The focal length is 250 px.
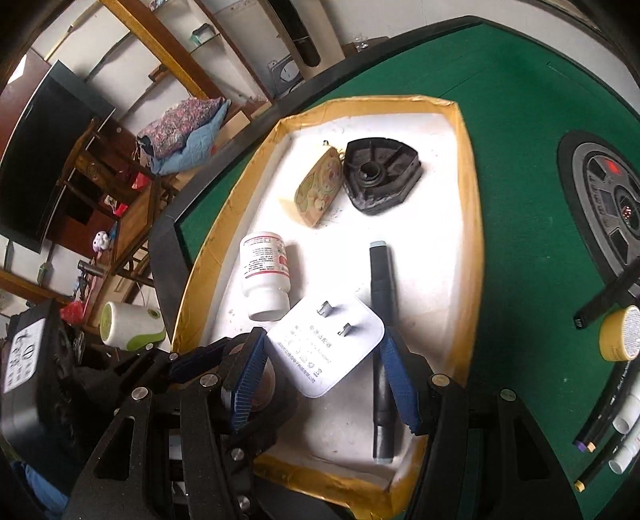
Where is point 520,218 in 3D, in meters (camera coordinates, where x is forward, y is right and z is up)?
(0.136, 0.146, 0.040)

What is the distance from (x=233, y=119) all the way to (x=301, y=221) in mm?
1306

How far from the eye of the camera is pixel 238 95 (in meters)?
1.281

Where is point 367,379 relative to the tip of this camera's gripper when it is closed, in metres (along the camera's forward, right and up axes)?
(0.010, 0.025, -0.030)

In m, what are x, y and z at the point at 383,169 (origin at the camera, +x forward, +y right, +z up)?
(0.156, 0.041, 0.072)

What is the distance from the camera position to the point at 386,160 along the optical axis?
0.162 m

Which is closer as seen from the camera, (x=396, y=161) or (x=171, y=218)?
(x=396, y=161)

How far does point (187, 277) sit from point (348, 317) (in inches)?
7.52

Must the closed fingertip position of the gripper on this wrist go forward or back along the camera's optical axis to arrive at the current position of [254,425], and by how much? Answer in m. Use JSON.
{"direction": "back", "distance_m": 0.021}

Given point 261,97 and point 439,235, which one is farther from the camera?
point 261,97

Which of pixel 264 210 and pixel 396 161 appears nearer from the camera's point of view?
pixel 396 161

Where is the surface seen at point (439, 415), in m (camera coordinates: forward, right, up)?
(0.060, 0.036, -0.045)

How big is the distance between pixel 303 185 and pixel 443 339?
0.443ft

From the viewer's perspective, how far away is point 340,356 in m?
0.106

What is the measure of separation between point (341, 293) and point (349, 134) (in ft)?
0.543

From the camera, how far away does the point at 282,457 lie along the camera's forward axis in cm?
13.8

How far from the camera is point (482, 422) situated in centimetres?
6.0

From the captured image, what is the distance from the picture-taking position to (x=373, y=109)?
17.9 centimetres

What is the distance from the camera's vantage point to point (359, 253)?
0.167m

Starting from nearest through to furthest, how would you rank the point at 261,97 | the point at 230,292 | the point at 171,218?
the point at 230,292
the point at 171,218
the point at 261,97

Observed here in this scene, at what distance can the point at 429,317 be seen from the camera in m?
0.140

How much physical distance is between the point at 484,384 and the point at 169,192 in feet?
4.171

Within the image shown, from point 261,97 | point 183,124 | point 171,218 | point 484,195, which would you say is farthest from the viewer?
point 261,97

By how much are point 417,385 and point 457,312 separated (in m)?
0.073

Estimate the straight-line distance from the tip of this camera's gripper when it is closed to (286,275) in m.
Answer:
0.058

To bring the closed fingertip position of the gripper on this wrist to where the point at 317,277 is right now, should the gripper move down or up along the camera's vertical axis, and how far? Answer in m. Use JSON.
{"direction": "up", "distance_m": 0.033}

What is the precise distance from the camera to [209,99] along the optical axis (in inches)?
42.52
